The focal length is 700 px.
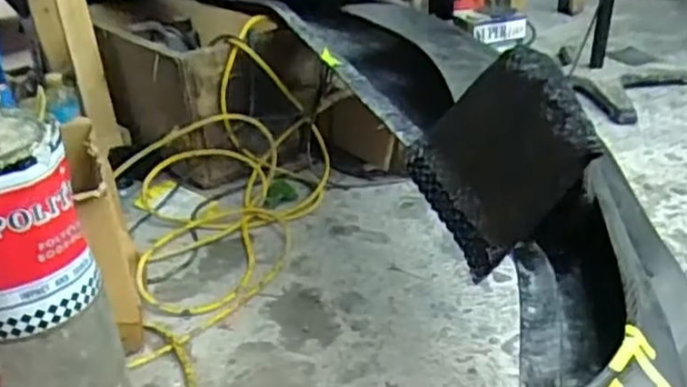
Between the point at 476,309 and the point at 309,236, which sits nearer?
the point at 476,309

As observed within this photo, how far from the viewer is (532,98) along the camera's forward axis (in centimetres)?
75.1

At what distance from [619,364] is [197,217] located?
103.2cm

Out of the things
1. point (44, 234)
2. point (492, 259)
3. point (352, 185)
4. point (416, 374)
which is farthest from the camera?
point (352, 185)

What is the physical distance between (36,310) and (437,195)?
457 millimetres

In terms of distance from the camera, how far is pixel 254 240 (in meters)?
1.32

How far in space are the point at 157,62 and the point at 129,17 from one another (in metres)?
0.34

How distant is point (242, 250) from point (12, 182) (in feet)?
2.05

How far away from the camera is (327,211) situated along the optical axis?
1395 millimetres

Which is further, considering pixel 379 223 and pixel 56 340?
pixel 379 223

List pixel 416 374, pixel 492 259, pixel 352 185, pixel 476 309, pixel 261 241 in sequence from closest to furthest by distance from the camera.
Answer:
pixel 492 259 → pixel 416 374 → pixel 476 309 → pixel 261 241 → pixel 352 185

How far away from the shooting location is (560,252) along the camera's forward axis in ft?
2.46

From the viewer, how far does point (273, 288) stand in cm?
118.1

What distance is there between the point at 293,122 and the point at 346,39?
22.9cm

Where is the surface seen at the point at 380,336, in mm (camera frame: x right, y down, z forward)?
(56, 218, 1058)

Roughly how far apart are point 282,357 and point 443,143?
42.7 cm

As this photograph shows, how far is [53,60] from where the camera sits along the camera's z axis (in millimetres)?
1695

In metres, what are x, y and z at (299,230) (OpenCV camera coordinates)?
(-0.083, 0.070, 1.332)

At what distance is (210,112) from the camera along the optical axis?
140.2 cm

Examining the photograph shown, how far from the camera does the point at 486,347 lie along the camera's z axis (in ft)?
3.34

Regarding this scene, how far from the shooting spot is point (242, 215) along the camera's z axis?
1363 millimetres

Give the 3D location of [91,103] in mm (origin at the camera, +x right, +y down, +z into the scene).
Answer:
(-556, -199, 1589)
